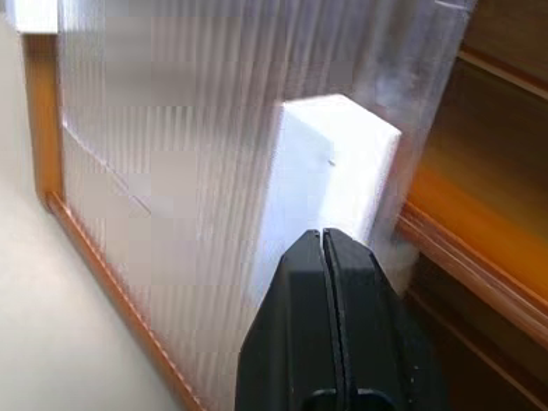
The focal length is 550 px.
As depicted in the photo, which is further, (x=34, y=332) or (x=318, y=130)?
(x=34, y=332)

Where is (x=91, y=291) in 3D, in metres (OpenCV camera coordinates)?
(-0.107, 0.051, 0.323)

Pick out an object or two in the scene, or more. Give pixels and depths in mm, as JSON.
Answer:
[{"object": "white handle", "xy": [319, 169], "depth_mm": 103}]

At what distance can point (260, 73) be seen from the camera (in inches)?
5.88

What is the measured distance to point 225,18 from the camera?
162 mm

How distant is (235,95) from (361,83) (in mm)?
46

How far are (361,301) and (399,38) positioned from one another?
0.199ft

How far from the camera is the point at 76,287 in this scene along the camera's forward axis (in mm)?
326

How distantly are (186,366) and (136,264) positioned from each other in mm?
57

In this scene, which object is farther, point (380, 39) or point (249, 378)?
point (380, 39)

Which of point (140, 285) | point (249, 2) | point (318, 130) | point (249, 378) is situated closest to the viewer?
point (249, 378)

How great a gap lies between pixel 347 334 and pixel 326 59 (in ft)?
0.251

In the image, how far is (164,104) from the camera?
20.6cm

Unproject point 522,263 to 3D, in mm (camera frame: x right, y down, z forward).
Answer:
(60, 14, 132)

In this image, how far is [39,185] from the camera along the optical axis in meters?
0.345

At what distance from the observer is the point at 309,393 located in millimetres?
69

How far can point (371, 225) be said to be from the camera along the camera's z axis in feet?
0.371

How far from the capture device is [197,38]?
0.176m
